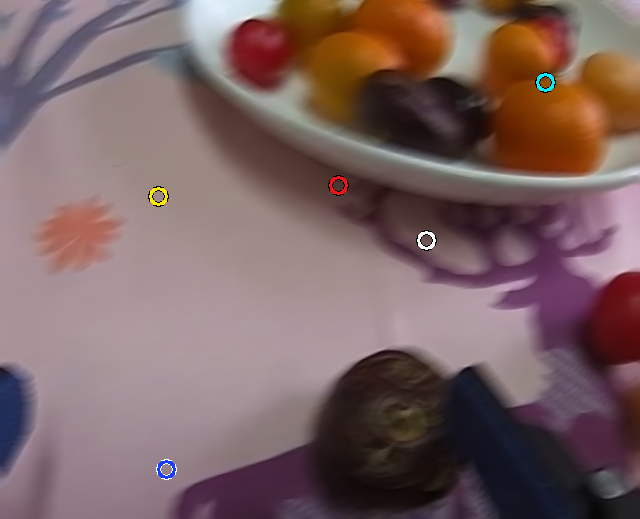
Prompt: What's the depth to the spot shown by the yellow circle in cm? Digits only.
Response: 19.2

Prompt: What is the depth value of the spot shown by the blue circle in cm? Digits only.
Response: 13.3

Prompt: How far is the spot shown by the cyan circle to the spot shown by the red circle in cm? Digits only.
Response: 8.8

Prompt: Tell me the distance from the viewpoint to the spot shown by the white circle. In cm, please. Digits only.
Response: 18.7

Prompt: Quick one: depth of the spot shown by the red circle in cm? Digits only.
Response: 20.0

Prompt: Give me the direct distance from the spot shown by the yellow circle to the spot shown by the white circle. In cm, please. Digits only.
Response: 10.1

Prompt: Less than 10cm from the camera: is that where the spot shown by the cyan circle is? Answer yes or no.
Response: No.

